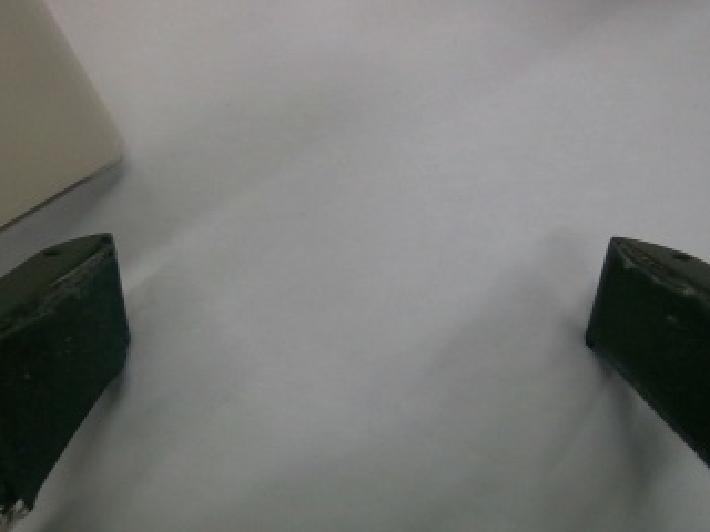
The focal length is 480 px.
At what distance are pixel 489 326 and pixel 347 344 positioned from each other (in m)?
0.030

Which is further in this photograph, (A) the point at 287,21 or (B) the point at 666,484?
(A) the point at 287,21

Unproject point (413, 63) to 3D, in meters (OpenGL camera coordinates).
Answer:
(0.015, 0.054, -0.128)

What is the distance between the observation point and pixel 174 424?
0.086 m

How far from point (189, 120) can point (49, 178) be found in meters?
0.035

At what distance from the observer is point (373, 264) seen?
0.104 metres

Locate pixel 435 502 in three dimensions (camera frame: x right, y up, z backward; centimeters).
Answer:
(1.4, -4.2, -8.5)

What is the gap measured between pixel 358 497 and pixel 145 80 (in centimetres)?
10.9

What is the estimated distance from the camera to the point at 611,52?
0.447 ft

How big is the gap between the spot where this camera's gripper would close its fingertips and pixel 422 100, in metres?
0.052

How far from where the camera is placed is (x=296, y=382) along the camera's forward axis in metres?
0.092

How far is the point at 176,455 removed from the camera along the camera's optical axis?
84 millimetres

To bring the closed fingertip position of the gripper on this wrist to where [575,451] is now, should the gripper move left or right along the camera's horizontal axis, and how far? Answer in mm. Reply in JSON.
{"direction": "right", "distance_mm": 38}

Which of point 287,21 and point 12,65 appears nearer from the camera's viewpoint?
point 12,65

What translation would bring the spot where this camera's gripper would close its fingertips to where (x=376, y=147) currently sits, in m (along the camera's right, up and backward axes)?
(0.002, 0.035, -0.003)

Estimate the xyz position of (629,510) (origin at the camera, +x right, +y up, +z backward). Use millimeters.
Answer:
(49, -44, -88)

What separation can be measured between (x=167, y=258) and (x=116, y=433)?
0.117 feet

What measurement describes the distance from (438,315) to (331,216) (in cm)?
3.2

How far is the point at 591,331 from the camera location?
9.7 centimetres

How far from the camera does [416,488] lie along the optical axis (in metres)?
0.086

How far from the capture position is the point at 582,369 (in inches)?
3.88

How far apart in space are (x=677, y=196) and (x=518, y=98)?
44 mm

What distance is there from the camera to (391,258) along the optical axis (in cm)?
10.5

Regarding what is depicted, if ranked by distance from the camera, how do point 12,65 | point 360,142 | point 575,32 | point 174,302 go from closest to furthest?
point 12,65 < point 174,302 < point 360,142 < point 575,32

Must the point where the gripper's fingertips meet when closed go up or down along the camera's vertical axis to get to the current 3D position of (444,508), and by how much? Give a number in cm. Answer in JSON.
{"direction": "down", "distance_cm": 3.6}

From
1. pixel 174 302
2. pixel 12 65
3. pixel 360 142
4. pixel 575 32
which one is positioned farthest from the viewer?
pixel 575 32

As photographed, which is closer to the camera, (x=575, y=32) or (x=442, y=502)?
(x=442, y=502)
